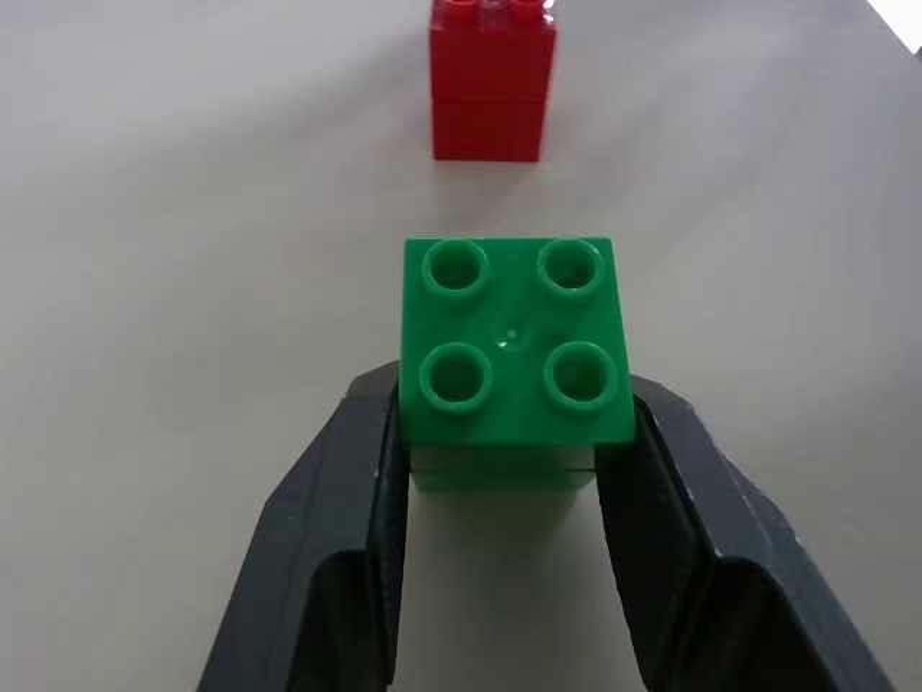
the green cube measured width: 0.031 m
